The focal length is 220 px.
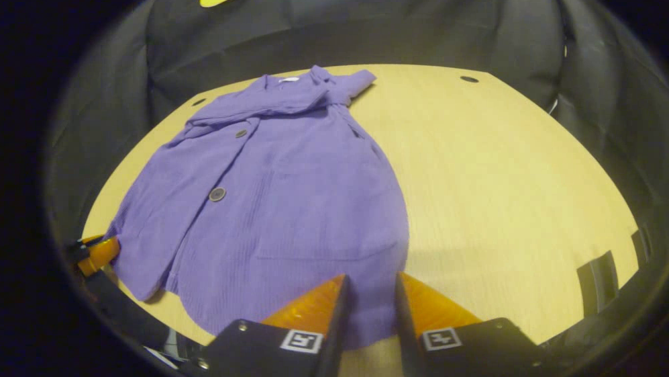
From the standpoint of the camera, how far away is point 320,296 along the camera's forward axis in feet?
0.352

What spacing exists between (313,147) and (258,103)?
0.567 feet

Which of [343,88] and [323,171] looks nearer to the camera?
[323,171]

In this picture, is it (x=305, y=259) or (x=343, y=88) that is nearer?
(x=305, y=259)

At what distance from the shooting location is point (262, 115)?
31.1 cm

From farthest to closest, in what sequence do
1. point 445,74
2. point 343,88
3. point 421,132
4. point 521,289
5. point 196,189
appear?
point 445,74 > point 343,88 > point 421,132 > point 196,189 > point 521,289

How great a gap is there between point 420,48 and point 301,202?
2.084ft

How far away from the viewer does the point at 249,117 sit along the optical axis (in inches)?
12.00

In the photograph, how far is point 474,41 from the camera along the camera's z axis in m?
0.408

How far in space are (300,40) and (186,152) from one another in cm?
51.3

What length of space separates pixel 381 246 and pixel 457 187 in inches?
3.91

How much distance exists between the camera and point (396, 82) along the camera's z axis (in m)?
0.402

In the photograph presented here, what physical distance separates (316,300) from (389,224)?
8.5 centimetres

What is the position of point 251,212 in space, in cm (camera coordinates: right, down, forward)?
(-7.6, 2.4, 18.4)

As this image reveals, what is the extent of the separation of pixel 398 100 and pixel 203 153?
0.324 m

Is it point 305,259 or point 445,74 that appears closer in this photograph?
point 305,259

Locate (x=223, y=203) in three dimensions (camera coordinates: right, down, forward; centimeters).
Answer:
(-11.3, 1.7, 19.7)

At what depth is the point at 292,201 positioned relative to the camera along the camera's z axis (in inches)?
7.37

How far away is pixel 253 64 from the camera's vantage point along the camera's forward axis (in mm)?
587

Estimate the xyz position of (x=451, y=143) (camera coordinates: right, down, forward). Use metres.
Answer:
(0.138, -0.062, 0.226)

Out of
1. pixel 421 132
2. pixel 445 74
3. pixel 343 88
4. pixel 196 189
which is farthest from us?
pixel 445 74

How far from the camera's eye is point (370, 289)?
129 millimetres

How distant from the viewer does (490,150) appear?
0.207 m
